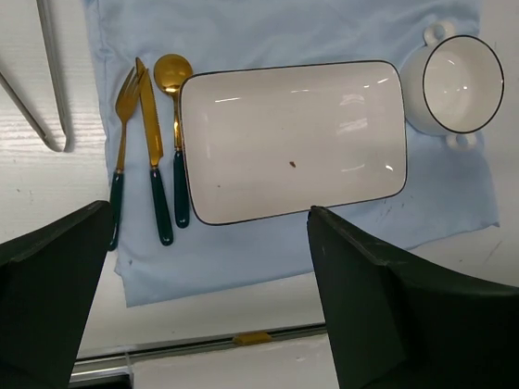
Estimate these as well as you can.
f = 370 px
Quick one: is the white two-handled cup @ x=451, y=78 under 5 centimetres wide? Nope
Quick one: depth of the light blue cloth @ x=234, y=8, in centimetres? ~38.7 centimetres
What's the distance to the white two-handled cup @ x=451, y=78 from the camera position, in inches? ~17.1 inches
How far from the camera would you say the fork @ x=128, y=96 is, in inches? ~14.4 inches
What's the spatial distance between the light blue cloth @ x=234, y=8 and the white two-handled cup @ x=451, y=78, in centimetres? ~27.6 centimetres
